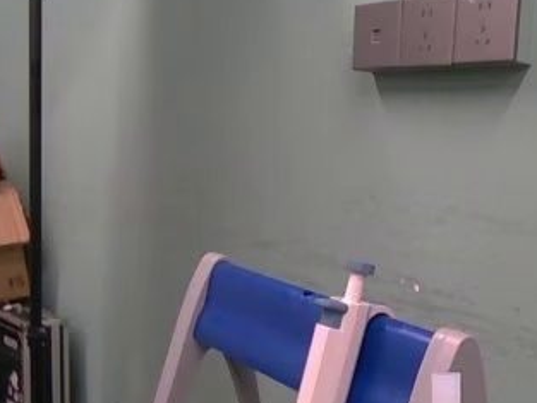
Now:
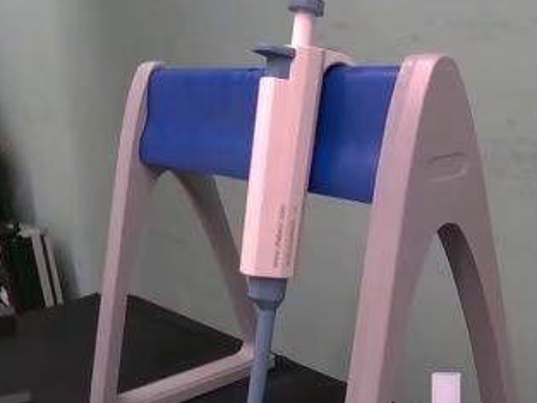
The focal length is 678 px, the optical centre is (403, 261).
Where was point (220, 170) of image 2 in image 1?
[266, 371]
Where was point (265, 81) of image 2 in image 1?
[320, 328]
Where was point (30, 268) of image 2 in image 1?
[46, 361]
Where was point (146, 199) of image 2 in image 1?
[194, 369]
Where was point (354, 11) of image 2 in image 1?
[388, 187]
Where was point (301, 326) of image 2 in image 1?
out of view
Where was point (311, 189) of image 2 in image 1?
out of view
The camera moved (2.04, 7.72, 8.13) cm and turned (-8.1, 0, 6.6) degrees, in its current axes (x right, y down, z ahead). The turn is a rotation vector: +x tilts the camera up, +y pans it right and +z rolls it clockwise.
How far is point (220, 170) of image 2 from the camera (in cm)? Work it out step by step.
Same point in image 1: (266, 371)
Lens distortion: small
Corrected for the turn = (266, 371) rotated by (8.1, 0, -6.6) degrees = (276, 289)
Shift in y = 289 − 170 = 119 px
Pixels from centre = 289 − 261 = 28 px
Depth = (focal length × move down − pixels from centre × move ahead) / shift = (678 × 7.72 − 28 × 8.13) / 119 = (5234.16 − 227.64) / 119 = 5006.52 / 119 = 42.1 cm
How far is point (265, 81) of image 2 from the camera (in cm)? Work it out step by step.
Same point in image 1: (320, 328)
Lens distortion: small
Corrected for the turn = (320, 328) rotated by (8.1, 0, -6.6) degrees = (323, 241)
Shift in y = 241 − 81 = 160 px
Pixels from centre = 241 − 261 = -20 px
Depth = (focal length × move down − pixels from centre × move ahead) / shift = (678 × 7.72 − (-20) × 8.13) / 160 = (5234.16 − (-162.6)) / 160 = 5396.76 / 160 = 33.7 cm
